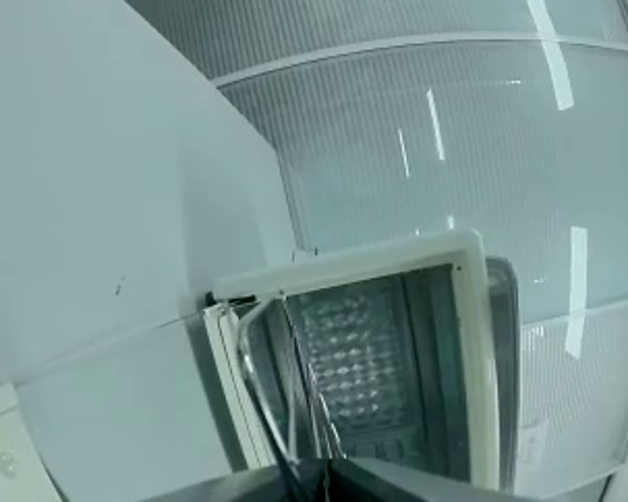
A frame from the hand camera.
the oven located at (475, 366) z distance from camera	26 centimeters.
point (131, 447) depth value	15 centimeters.
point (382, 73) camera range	98 centimeters.
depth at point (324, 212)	104 centimeters.
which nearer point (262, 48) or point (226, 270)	Point (226, 270).
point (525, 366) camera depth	104 centimeters.
